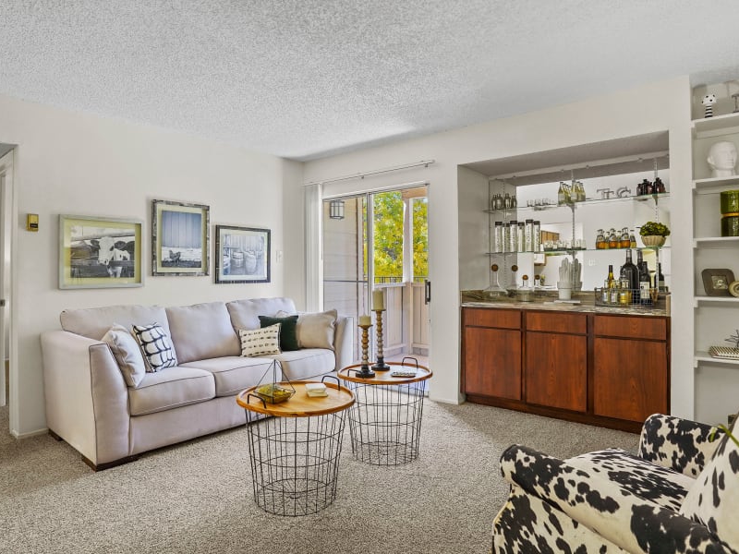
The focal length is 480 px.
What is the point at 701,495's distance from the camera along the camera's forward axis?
3.99ft

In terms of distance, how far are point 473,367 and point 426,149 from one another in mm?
2118

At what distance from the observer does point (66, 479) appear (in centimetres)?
268

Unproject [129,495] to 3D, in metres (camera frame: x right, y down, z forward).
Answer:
(-1.30, 1.18, 2.50)

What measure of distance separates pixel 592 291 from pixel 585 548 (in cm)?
327

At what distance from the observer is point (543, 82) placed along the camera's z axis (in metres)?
3.46

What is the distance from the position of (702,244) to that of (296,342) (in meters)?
3.29

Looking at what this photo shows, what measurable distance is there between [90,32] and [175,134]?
1883 millimetres

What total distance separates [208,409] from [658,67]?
12.6 feet

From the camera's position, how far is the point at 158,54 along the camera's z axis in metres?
2.82

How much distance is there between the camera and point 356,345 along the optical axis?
5.90m

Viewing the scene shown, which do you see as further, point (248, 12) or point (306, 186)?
point (306, 186)

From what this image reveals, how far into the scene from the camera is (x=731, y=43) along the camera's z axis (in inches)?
116

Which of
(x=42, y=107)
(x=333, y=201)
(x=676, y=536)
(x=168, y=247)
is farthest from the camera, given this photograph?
(x=333, y=201)

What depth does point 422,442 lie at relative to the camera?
3408 mm

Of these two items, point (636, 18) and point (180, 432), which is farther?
point (180, 432)

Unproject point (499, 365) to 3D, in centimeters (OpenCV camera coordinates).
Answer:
(113, 78, 430)

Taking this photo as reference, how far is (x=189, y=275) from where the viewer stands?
4522mm

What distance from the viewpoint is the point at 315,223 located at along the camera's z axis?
5645 mm

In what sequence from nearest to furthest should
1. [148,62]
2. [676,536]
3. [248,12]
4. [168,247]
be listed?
[676,536] → [248,12] → [148,62] → [168,247]

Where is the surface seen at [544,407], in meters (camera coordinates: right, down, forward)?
(1.45, 1.09, 4.10)

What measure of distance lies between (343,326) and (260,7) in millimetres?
2882

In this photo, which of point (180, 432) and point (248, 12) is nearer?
point (248, 12)
